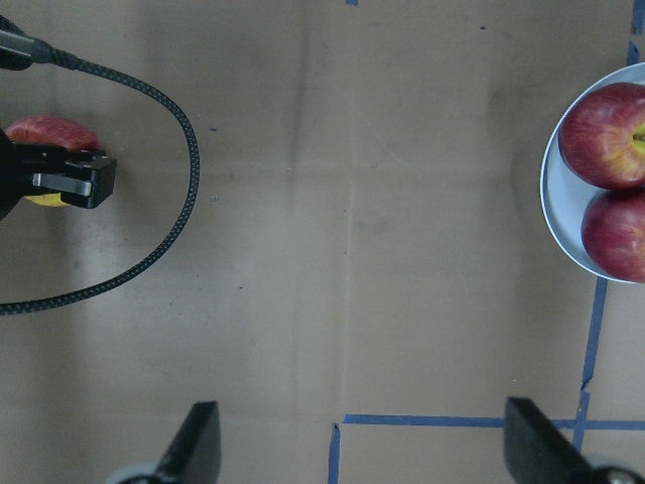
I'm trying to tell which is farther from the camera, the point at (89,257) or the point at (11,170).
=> The point at (89,257).
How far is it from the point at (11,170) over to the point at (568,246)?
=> Approx. 0.410m.
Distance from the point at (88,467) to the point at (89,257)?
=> Approx. 0.211m.
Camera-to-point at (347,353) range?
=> Approx. 0.432m.
